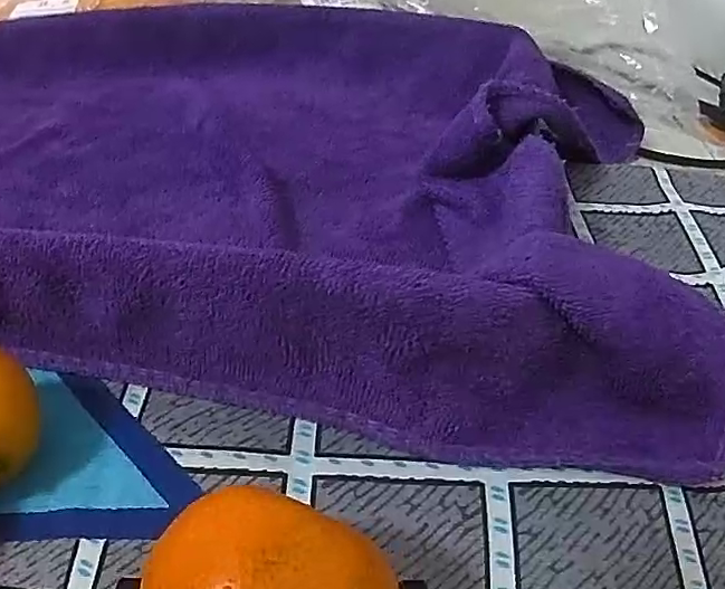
As far as I can tell, point [91, 538] is 129 mm from the camera.
Comparing how far point [692, 468] and point [202, 229] are from the camera, the farther is point [202, 229].
Weighing point [118, 140] against point [694, 499] for camera distance, the nearer is point [694, 499].
From the camera's viewpoint, the closer of point [539, 15] and point [8, 93] is point [8, 93].
